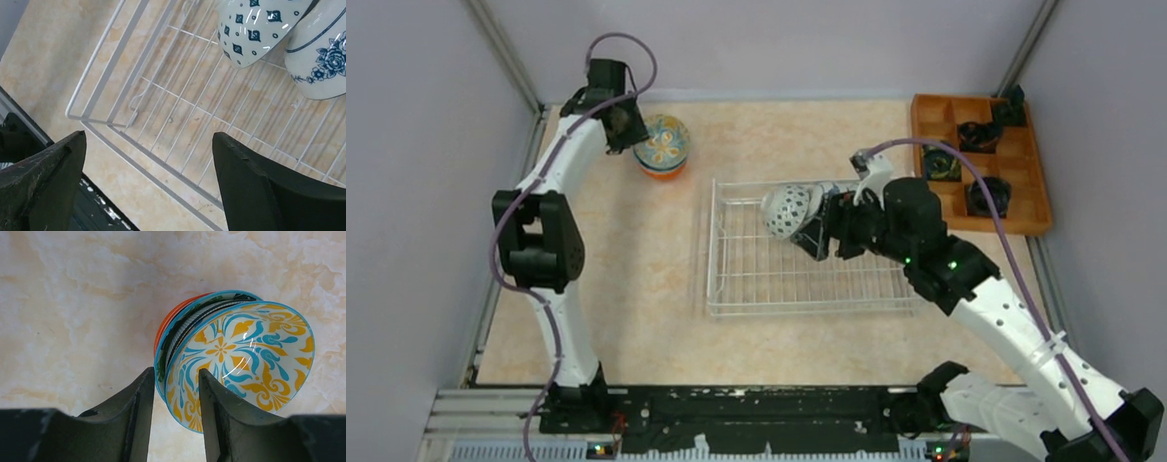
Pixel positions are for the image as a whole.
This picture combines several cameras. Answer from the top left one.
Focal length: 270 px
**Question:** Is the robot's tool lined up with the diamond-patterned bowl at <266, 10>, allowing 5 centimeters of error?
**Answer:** no

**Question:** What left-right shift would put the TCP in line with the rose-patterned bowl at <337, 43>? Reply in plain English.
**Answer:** The lateral offset of the rose-patterned bowl at <337, 43> from the gripper fingertips is 13.9 centimeters to the right.

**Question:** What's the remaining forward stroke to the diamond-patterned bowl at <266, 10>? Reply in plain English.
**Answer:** The approach-axis offset between the TCP and the diamond-patterned bowl at <266, 10> is 12.2 centimeters.

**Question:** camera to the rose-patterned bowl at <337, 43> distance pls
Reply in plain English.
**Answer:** From the viewpoint of this photo, the rose-patterned bowl at <337, 43> is 19.7 centimeters away.

